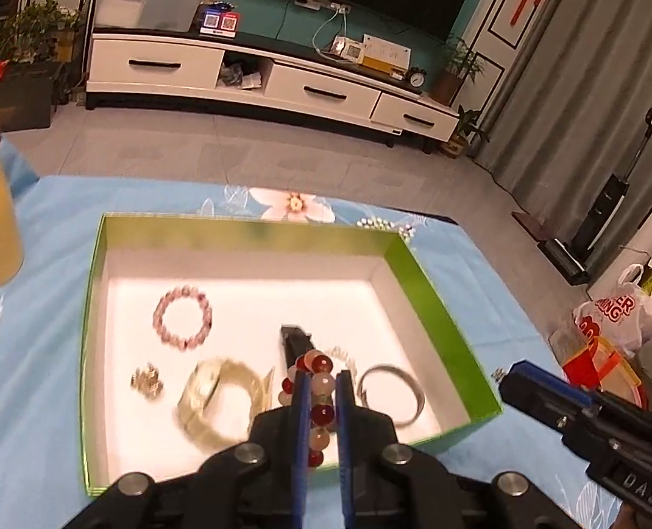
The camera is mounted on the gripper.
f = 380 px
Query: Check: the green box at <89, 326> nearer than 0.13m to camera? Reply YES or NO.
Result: NO
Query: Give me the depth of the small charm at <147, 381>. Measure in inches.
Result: The depth is 9.0in.
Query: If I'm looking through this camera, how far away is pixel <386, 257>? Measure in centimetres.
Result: Depth: 38.2cm.
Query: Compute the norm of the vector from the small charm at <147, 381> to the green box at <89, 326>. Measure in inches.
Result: Just about 2.4in.
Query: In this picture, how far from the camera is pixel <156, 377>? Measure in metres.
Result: The camera is 0.230m from pixel <156, 377>.
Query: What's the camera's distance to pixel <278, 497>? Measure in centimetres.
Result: 6.7cm, roughly.
